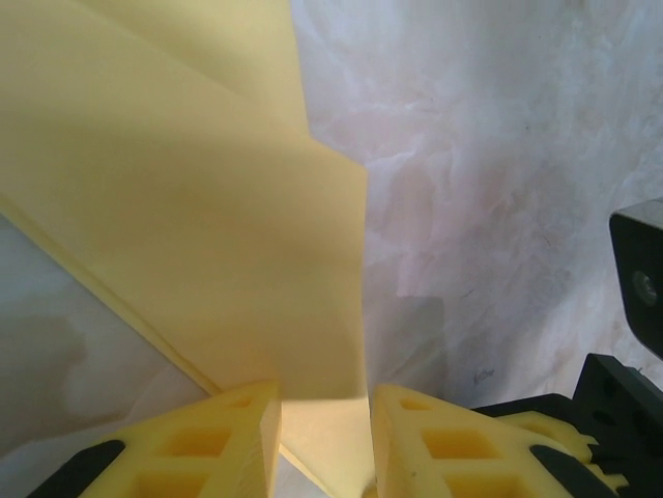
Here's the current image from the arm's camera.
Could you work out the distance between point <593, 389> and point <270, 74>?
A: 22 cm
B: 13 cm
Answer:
B
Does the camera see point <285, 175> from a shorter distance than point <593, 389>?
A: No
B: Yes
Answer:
B
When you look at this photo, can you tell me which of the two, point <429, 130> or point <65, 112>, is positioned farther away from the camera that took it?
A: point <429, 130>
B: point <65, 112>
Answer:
A
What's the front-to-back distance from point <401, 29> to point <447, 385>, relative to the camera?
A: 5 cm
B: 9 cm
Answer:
A
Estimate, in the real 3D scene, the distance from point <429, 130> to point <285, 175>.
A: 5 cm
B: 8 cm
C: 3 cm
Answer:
A
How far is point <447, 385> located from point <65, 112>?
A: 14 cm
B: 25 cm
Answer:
A
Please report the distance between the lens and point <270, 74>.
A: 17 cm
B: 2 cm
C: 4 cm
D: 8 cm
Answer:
D
